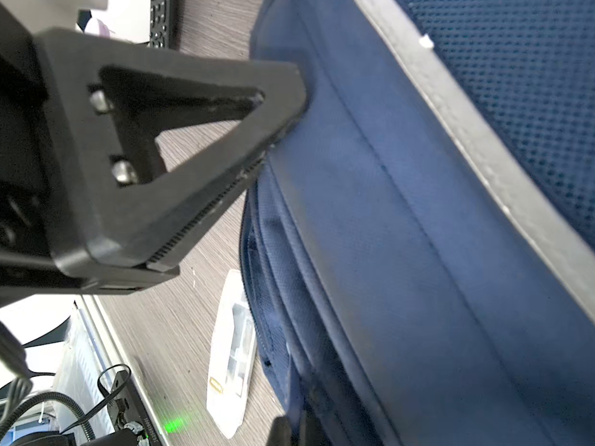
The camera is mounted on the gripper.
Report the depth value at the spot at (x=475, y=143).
Around 7.5 centimetres
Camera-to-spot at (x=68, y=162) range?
Around 8.7 centimetres
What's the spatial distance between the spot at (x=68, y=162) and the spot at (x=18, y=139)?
Around 1.2 centimetres
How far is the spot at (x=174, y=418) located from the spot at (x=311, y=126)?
Around 37.2 centimetres
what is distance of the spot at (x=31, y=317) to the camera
Around 53.6 centimetres
